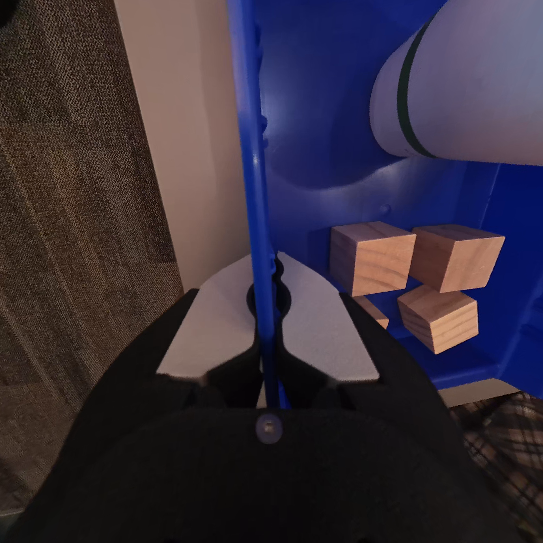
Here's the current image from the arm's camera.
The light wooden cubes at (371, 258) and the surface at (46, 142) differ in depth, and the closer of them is the light wooden cubes at (371, 258).
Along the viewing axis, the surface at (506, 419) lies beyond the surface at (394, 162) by 24.0 centimetres.
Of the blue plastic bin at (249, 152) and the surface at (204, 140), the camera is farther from the surface at (204, 140).
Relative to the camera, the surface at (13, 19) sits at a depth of 59.3 centimetres.
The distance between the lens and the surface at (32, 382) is 103.2 centimetres.
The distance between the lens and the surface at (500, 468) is 37.1 centimetres.
